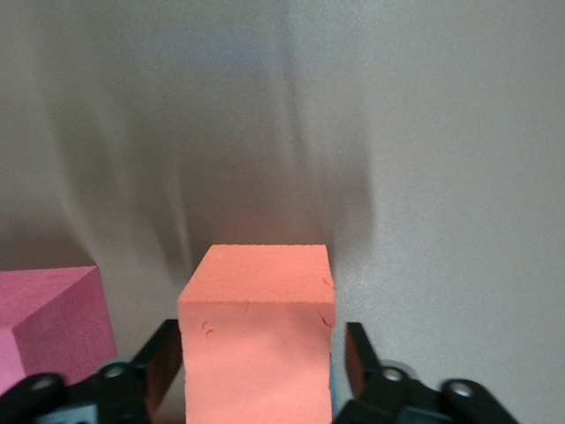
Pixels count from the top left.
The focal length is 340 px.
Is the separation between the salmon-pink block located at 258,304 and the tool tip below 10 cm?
Yes
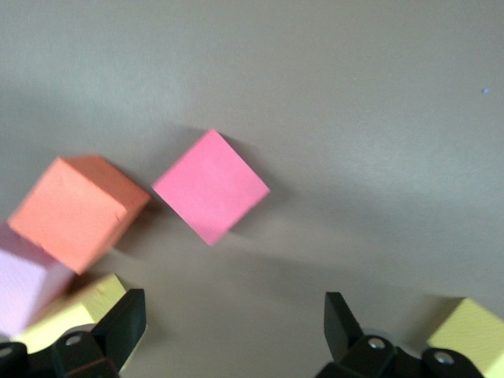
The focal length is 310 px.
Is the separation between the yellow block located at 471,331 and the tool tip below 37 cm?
Yes
